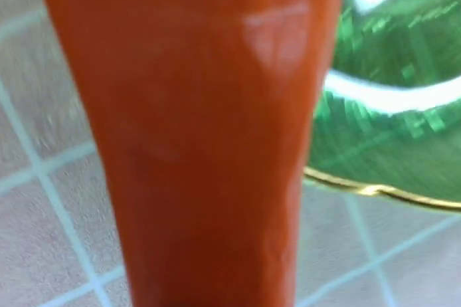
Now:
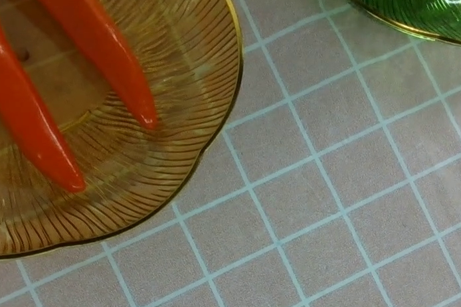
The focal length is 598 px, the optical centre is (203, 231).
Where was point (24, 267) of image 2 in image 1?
out of view
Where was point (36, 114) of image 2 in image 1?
out of view
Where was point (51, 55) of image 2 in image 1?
out of view
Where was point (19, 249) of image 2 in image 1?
out of view
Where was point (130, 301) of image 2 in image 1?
out of view
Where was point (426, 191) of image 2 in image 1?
out of view
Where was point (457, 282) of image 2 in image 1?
out of view
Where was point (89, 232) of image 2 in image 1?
out of view
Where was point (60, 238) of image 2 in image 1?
out of view
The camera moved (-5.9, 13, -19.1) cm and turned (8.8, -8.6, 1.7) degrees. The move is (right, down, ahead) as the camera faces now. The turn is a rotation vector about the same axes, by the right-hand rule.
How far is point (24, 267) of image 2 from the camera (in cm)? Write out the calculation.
In image 1: out of view, so can't triangulate
Depth by eye ≈ 34.4 cm
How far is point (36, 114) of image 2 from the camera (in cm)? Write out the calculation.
In image 1: out of view, so can't triangulate
Depth by eye ≈ 33.0 cm
